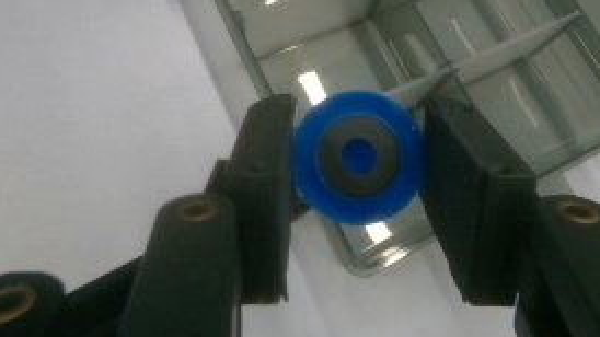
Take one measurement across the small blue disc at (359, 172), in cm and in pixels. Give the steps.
Real size ≈ 2.4 cm
Opposite edges: (359, 93), (359, 224)
Size in pixels = 224 - 93 = 131 px
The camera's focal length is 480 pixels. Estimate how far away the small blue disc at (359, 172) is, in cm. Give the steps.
Distance from the camera = focal length * real size / size in pixels = 480 * 2.4 / 131 = 8.8 cm
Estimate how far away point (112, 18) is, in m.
0.210
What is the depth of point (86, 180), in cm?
18.5
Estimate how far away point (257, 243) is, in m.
0.069
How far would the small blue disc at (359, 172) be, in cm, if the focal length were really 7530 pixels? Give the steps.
Distance from the camera = focal length * real size / size in pixels = 7530 * 2.4 / 131 = 138.0 cm
